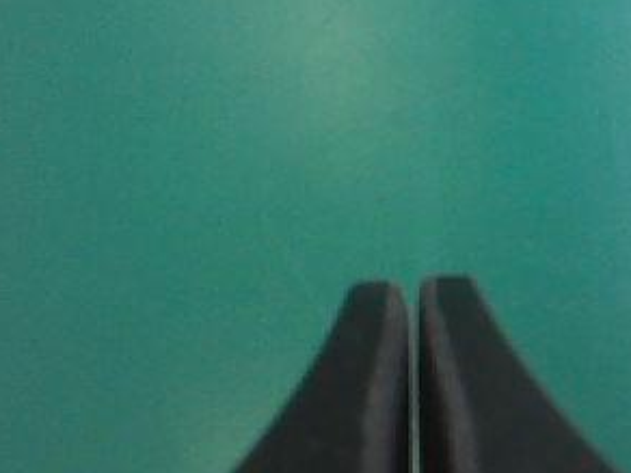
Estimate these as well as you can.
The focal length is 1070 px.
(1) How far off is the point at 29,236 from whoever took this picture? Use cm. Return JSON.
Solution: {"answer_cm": 43.3}
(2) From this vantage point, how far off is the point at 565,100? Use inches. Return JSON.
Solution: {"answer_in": 13.8}
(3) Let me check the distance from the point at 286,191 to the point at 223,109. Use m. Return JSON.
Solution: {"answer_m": 0.045}
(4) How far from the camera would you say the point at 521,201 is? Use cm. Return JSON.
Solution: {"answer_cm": 35.0}
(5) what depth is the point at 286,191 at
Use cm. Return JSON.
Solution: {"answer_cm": 38.9}
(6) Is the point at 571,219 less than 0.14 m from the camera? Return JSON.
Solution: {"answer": false}
